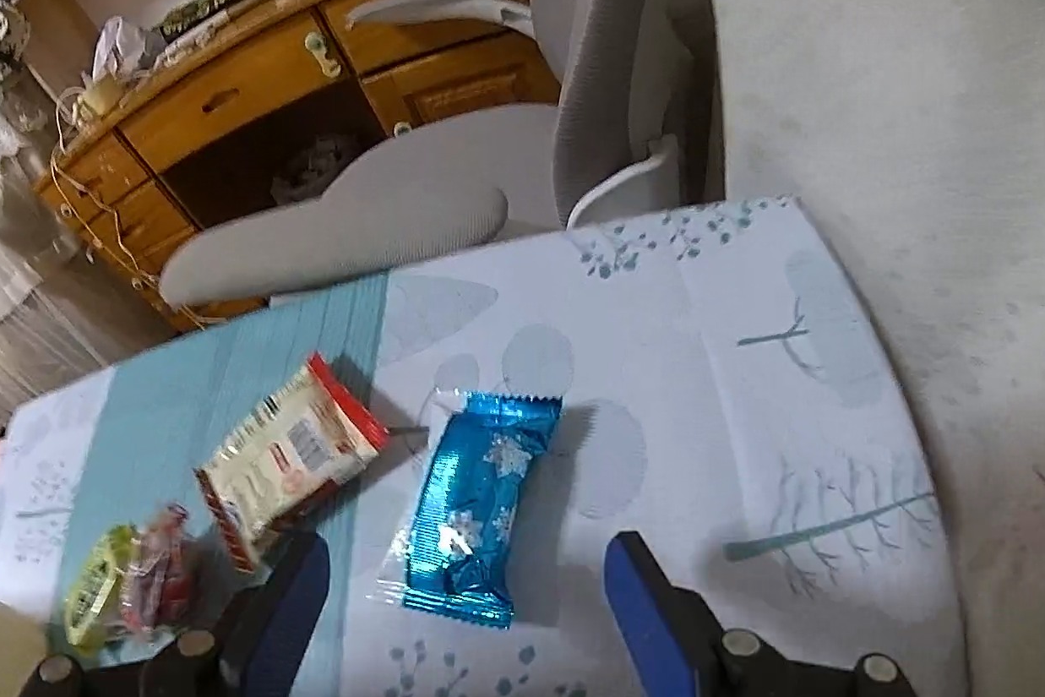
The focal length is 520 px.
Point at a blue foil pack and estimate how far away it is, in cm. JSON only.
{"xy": [457, 544], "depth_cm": 15.5}
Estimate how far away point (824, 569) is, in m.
0.130
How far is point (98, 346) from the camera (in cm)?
117.0
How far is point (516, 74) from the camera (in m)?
0.734
